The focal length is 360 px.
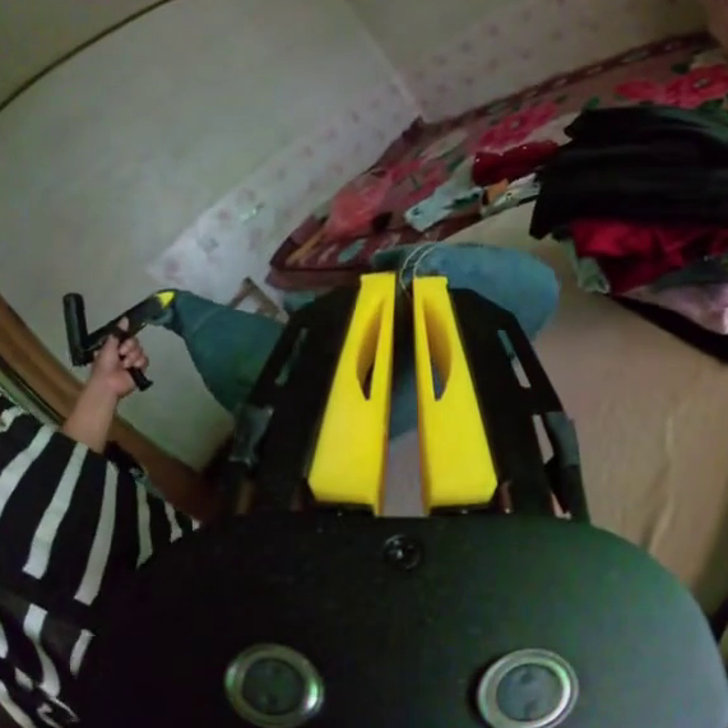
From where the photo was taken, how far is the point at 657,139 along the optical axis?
332 mm

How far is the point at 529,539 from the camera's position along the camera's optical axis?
5.1 cm

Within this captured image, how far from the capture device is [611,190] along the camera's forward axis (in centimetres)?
38.5

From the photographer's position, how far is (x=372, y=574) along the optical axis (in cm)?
5.1

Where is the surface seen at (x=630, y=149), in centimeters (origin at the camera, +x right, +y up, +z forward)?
(38.7, 28.9, 35.6)

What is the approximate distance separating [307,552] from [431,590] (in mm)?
20

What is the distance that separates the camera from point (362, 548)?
54mm

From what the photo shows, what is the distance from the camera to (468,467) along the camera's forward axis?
0.224ft

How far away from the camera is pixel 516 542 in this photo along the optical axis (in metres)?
0.051

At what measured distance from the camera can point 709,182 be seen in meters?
0.257

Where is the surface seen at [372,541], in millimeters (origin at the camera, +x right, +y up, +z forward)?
(1, -28, 54)

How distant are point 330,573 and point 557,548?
35 mm

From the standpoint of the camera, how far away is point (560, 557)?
4.8 centimetres

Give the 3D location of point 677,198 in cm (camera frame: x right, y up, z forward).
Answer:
(39.5, 18.4, 30.1)

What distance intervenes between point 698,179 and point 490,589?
507 millimetres
